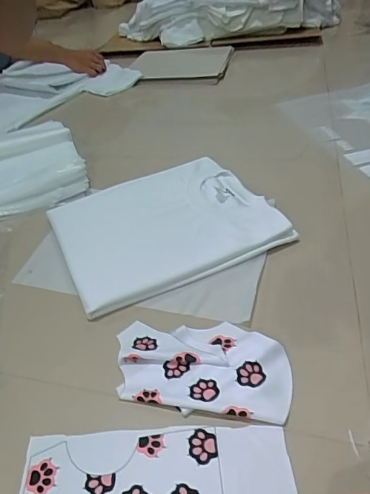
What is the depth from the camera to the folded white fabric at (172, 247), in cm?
77.8
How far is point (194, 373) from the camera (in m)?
0.539
